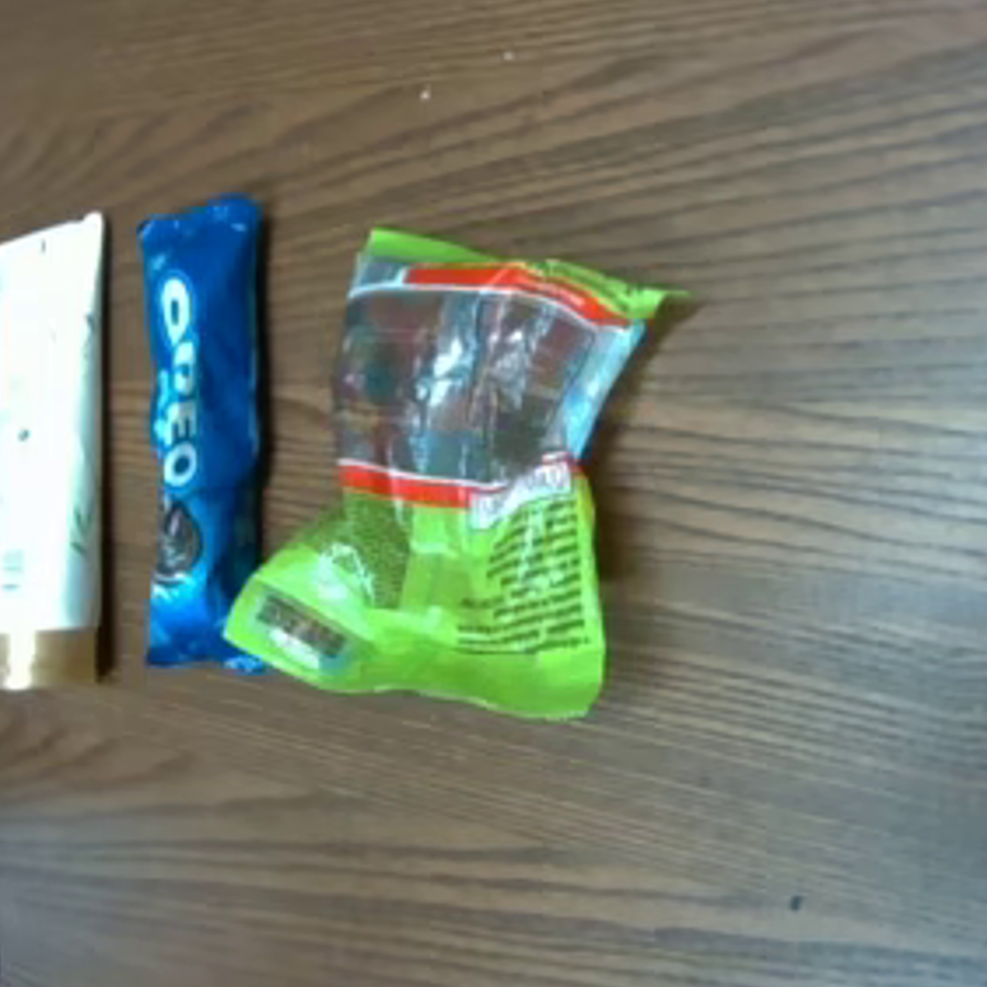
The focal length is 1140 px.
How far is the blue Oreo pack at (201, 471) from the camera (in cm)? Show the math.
Physical size ≈ 18.5 cm
Endpoints: (201, 208), (201, 659)
Size in the image = 659 − 208 = 451 px
Distance from the camera = focal length × physical size / size in the image = 1140 × 18.5 / 451 = 46.8 cm
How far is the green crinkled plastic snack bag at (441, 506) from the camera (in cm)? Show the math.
Physical size ≈ 14.9 cm
Endpoints: (409, 686), (488, 256)
Size in the image = √((488 − 409)² + (686 − 256)²) = 437 px
Distance from the camera = focal length × physical size / size in the image = 1140 × 14.9 / 437 = 38.9 cm
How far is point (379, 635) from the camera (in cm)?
39.0
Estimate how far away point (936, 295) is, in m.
0.351
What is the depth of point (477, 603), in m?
0.381
